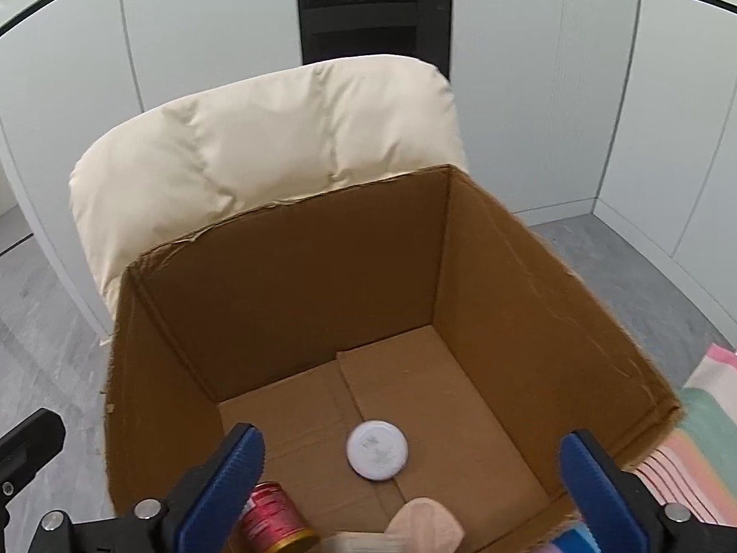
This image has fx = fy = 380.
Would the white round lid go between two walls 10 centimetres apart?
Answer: Yes.
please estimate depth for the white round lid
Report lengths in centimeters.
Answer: 34.5 centimetres.
